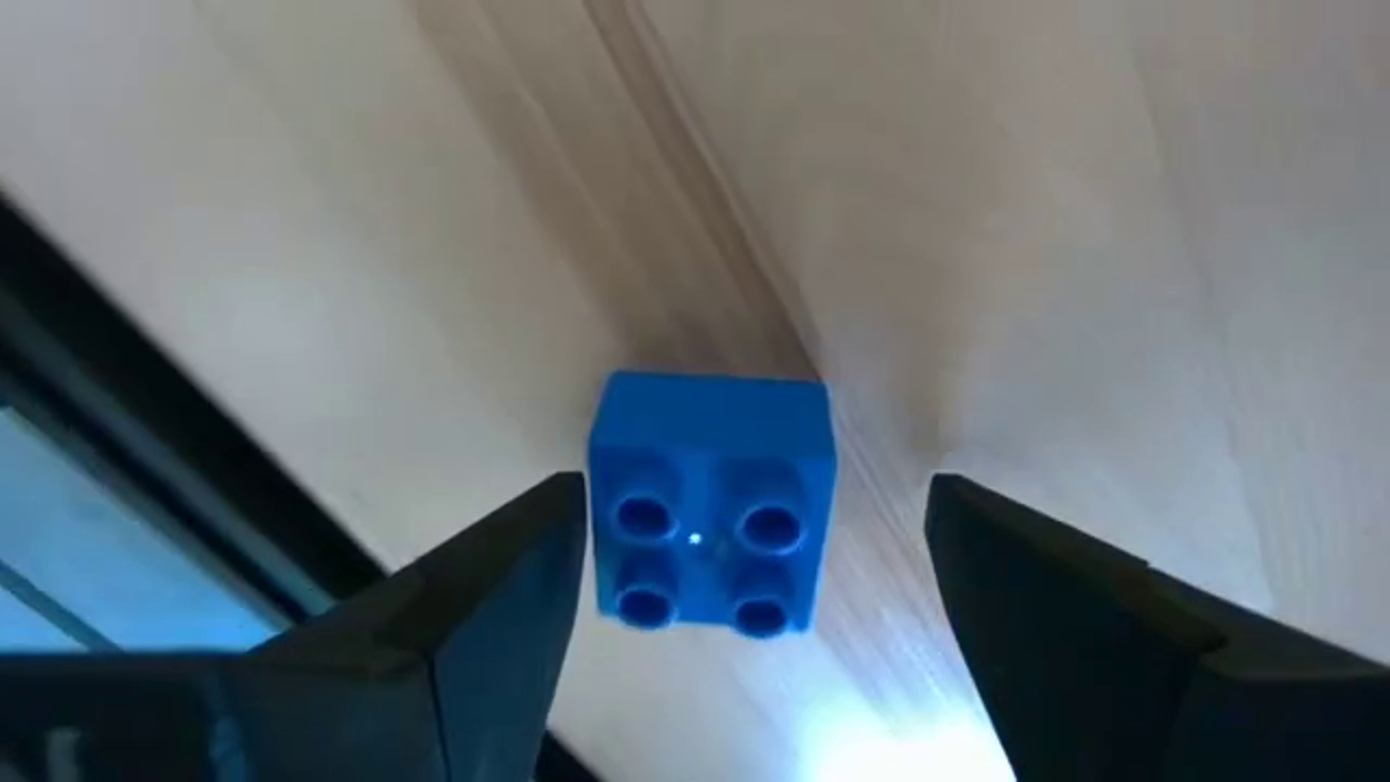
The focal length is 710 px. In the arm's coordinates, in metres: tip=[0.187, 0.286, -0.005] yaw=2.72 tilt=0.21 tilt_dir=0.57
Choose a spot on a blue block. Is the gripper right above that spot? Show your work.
Blue block: at (711, 446)
Spot straight below the gripper: (762, 505)
Error right in the image ≈ -0.008 m
Error up in the image ≈ 0.018 m
Image right, in the arm's axes = (cos(yaw), sin(yaw)) = (cos(2.72), sin(2.72)) = (-0.912, 0.409)
Image up, in the arm's axes = (-sin(yaw), cos(yaw)) = (-0.409, -0.912)
Move = error right * image right + error up * image up = -0.008 * (-0.912, 0.409) + 0.018 * (-0.409, -0.912) = (0.000, -0.020) m
Goal = tip + move = (0.187, 0.286) + (0.000, -0.020) = (0.187, 0.266) m
Length of the move = sqrt(0.000^2 + (-0.020)^2) = 0.02000 m
Lined up (within 0.02 m)? 0.02000 >= 0.02, so no
